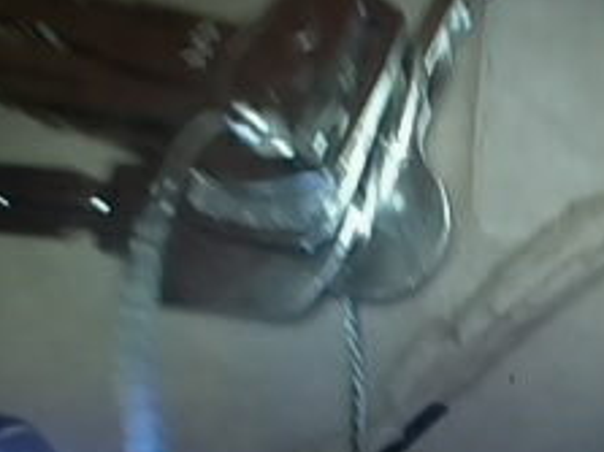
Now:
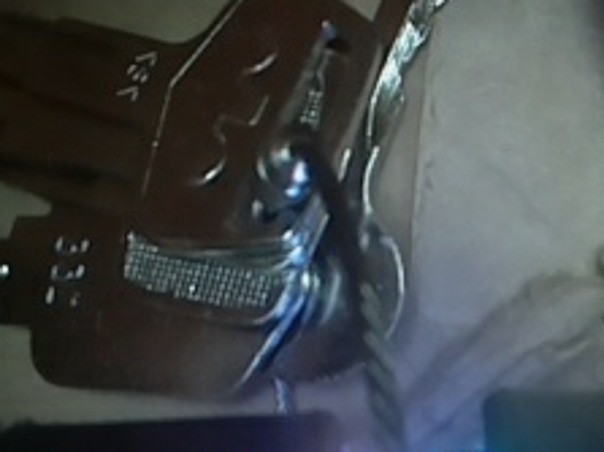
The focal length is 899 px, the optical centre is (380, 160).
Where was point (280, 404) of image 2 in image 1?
[364, 311]
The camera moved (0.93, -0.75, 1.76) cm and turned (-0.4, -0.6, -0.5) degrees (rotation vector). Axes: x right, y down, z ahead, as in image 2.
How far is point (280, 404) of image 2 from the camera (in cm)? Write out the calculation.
Same point in image 1: (364, 311)
Lens distortion: small
Corrected for the turn = (364, 311) rotated by (0.4, 0.6, 0.5) degrees = (372, 304)
Parallax in y = 304 - 404 = -100 px
Pixels from centre = 304 - 160 = 144 px
Depth = (focal length * move down - pixels from centre * move ahead) / parallax = (899 * (-0.75) - 144 * 1.76) / (-100) = (-674.25 - 253.44) / (-100) = -927.69 / (-100) = 9.3 cm
